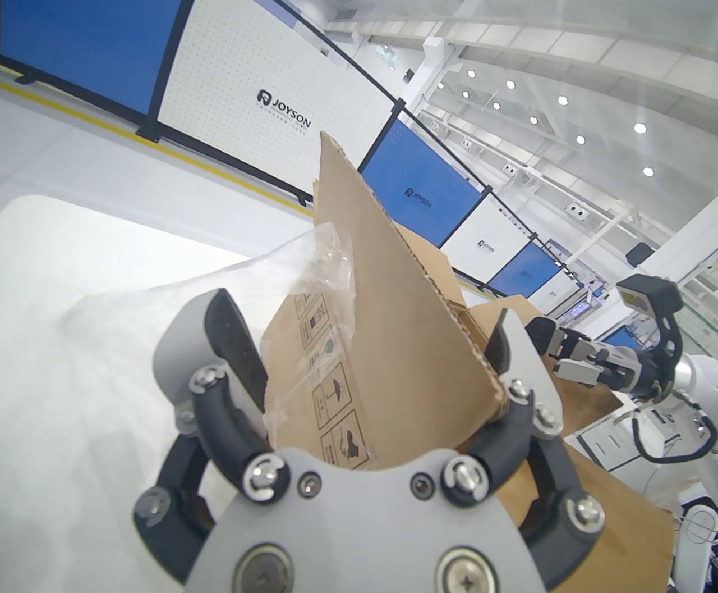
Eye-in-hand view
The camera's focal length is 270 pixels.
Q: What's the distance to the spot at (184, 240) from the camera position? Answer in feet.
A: 1.3 feet
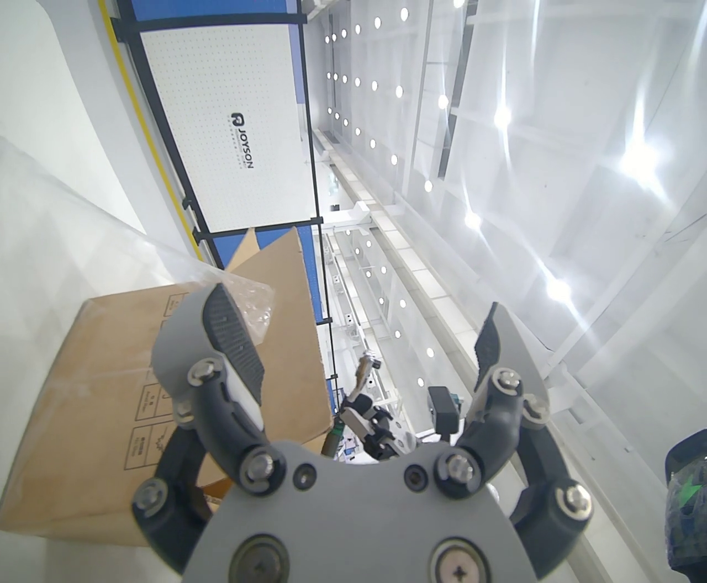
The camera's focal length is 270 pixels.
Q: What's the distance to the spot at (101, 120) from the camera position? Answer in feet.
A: 4.1 feet
